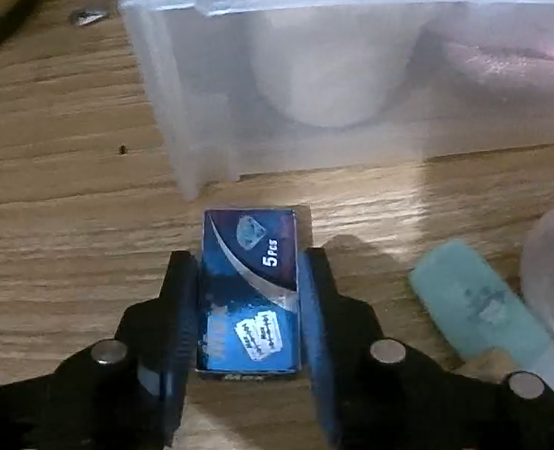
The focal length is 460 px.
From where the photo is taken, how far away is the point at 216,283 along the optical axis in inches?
4.87

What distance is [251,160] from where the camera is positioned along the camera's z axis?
0.444 feet

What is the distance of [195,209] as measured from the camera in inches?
5.56

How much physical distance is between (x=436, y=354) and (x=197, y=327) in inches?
2.62

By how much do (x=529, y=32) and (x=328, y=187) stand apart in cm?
7.7

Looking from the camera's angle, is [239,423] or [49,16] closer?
[239,423]

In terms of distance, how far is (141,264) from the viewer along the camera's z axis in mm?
133

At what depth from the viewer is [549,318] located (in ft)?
0.359

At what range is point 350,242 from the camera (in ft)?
0.452

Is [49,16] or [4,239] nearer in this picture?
[4,239]

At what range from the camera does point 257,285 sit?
124 millimetres

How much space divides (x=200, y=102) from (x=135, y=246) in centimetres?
5.5

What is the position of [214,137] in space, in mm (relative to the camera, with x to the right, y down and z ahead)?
(-16, -23, 118)

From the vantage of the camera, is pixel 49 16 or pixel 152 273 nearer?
pixel 152 273

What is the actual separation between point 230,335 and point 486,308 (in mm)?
69

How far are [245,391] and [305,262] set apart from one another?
0.039 metres

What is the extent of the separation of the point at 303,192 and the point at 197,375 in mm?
64

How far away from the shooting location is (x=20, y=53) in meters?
0.170

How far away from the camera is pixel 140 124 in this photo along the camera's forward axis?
15.4cm

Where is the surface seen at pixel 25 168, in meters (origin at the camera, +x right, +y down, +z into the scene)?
(-0.089, -0.017, 0.146)

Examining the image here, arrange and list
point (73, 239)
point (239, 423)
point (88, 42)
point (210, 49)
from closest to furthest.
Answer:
1. point (210, 49)
2. point (239, 423)
3. point (73, 239)
4. point (88, 42)

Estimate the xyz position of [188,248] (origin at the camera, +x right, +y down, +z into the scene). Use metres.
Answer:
(-0.026, 0.007, 0.136)

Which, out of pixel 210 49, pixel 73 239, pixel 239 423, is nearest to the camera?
pixel 210 49
